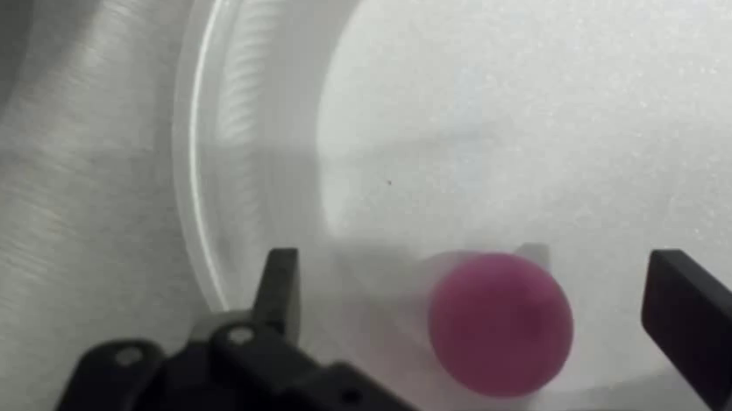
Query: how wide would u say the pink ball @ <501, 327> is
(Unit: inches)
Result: Something like 1.7 inches.
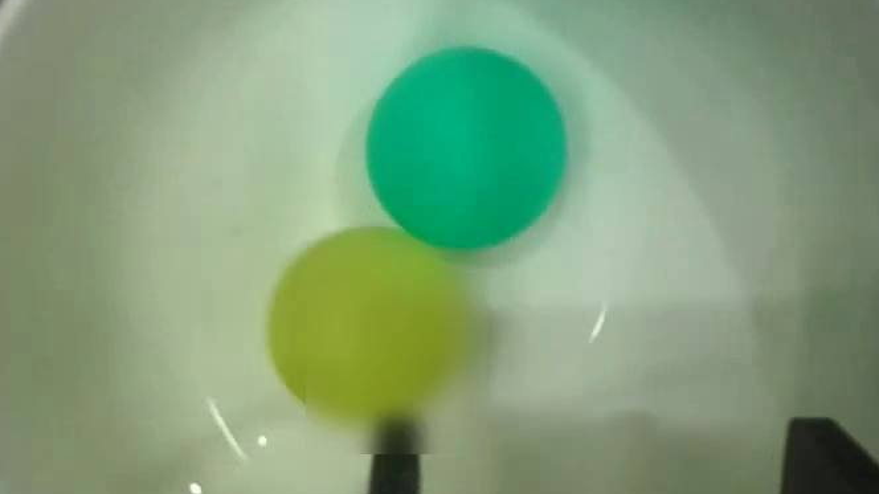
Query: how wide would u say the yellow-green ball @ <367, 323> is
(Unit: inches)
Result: Something like 1.8 inches.
